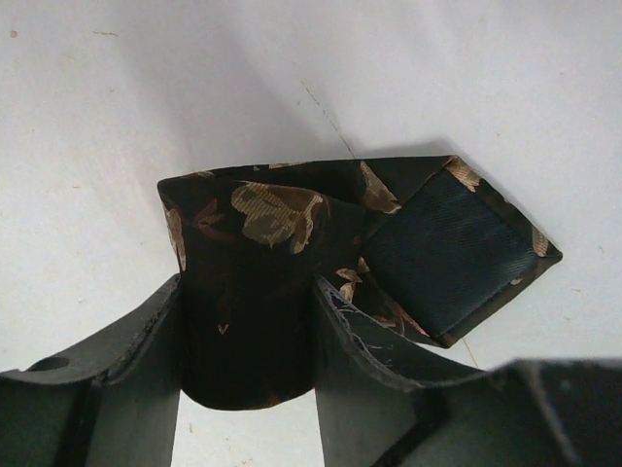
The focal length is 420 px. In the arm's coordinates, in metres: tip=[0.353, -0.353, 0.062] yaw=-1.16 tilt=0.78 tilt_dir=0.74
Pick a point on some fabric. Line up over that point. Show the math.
Fabric: pixel (399, 228)
Going straight down, the gripper lands at: (248, 283)
Error right in the image ≈ 0.051 m
Error up in the image ≈ 0.017 m
Image right, in the arm's axes = (cos(yaw), sin(yaw)) = (cos(-1.16), sin(-1.16)) = (0.399, -0.917)
Image up, in the arm's axes = (-sin(yaw), cos(yaw)) = (0.917, 0.399)
Move = error right × image right + error up × image up = 0.051 × (0.399, -0.917) + 0.017 × (0.917, 0.399) = (0.036, -0.040) m
Target = tip + move = (0.353, -0.353) + (0.036, -0.040) = (0.389, -0.393) m
Distance to move = √(0.036² + (-0.040)²) = 0.054 m
Lined up before the move (within 0.02 m)? 0.054 ≥ 0.02, so no
